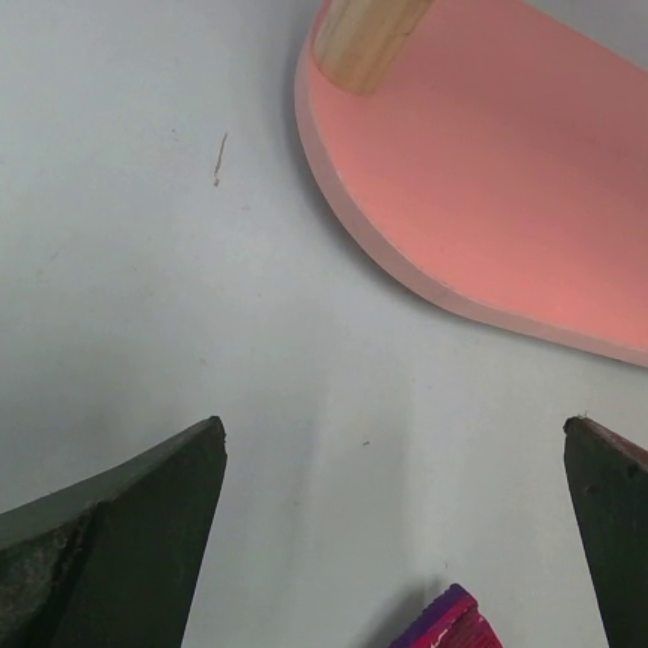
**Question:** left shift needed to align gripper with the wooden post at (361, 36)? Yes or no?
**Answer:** yes

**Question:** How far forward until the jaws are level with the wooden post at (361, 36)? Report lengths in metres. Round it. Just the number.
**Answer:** 0.14

